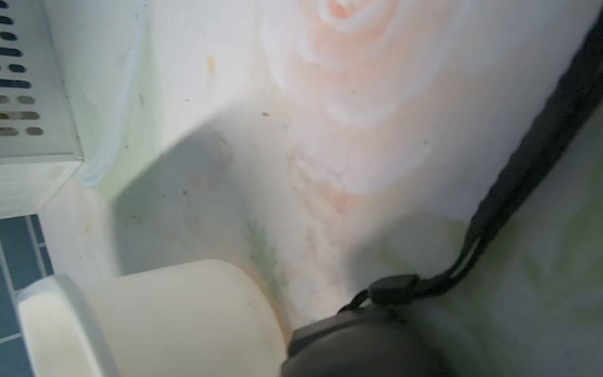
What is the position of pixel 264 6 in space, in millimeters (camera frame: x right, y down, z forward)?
(-11, -61, 136)

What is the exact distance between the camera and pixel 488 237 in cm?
7.9

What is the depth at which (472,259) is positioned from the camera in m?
0.083

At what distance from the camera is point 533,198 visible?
0.071m

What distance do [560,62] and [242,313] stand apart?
13.4 centimetres

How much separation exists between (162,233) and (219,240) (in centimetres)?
7.4

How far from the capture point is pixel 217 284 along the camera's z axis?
0.154m

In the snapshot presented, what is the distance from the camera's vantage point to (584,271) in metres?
0.064

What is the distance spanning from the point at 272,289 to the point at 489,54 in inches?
4.81

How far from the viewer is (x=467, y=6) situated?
3.14 inches

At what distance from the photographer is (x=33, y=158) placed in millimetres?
342

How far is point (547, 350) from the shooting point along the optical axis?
0.071m

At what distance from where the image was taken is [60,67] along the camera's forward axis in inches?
14.02

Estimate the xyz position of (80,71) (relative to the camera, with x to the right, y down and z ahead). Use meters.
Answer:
(-0.165, -0.082, 0.317)

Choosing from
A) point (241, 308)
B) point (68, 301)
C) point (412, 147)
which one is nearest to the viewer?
point (412, 147)

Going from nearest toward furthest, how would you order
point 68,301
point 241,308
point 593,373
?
point 593,373 < point 68,301 < point 241,308

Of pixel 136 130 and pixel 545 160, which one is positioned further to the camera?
pixel 136 130

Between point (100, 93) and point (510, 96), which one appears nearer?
point (510, 96)

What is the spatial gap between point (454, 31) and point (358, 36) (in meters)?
0.031

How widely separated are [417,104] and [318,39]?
4.3 cm

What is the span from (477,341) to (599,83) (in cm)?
6.5

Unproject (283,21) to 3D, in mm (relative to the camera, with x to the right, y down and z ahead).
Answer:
(-5, -54, 130)

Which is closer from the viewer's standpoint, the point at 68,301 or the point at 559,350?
the point at 559,350
